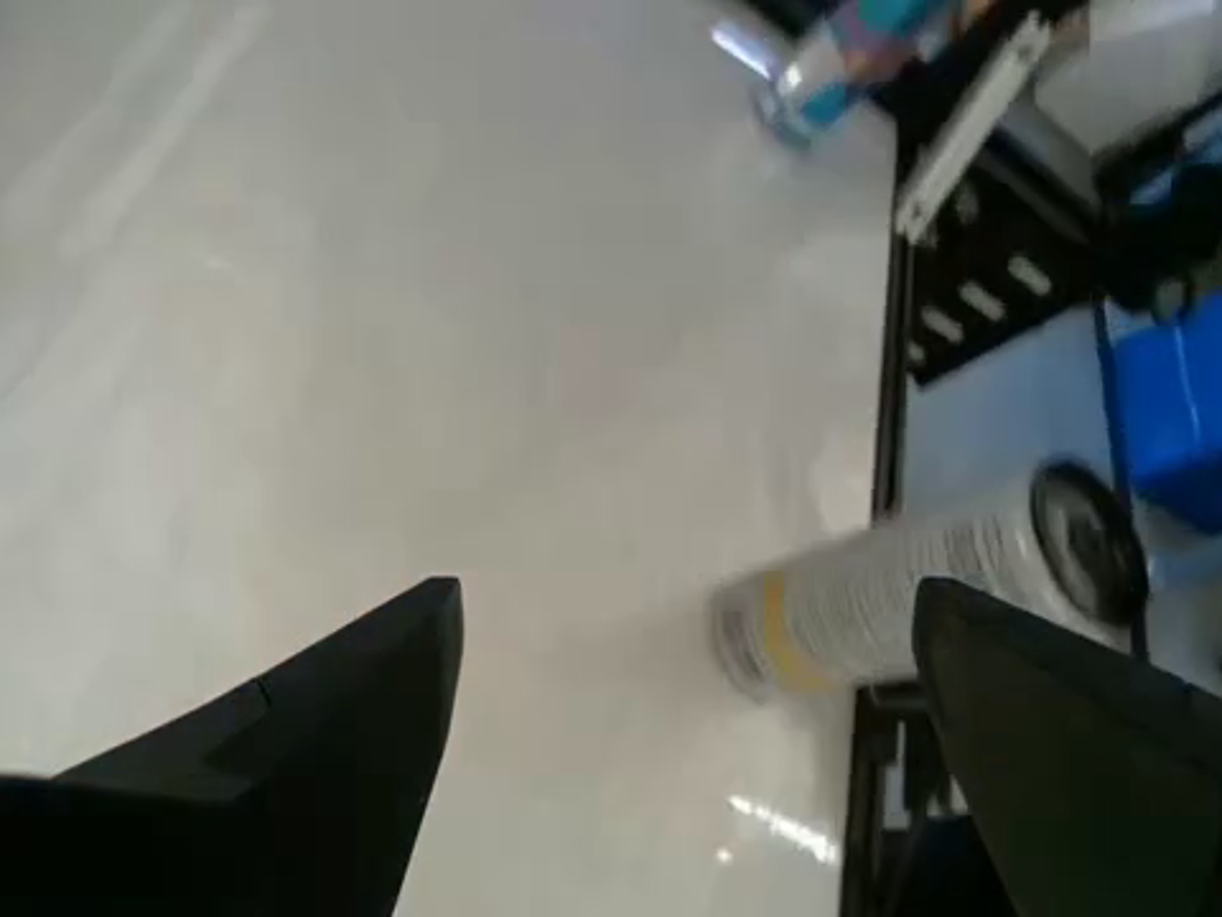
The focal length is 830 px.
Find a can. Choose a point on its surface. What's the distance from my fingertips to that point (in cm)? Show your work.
Where the fingertips would meet: pixel (684, 611), depth ≈ 11.0 cm
Can: pixel (1034, 543), depth ≈ 23.8 cm
Forward = object depth - fingertip depth = 23.8 - 11.0 = 12.8 cm
Right of the fingertips ≈ 11.4 cm
Down from the fingertips ≈ 0.3 cm
Straight-line distance = sqrt(forward^2 + right^2 + down^2) = sqrt(12.8^2 + 11.4^2 + 0.3^2) = 17.1 cm
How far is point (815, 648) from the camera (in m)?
0.314
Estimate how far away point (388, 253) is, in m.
0.346
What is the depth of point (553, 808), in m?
0.299
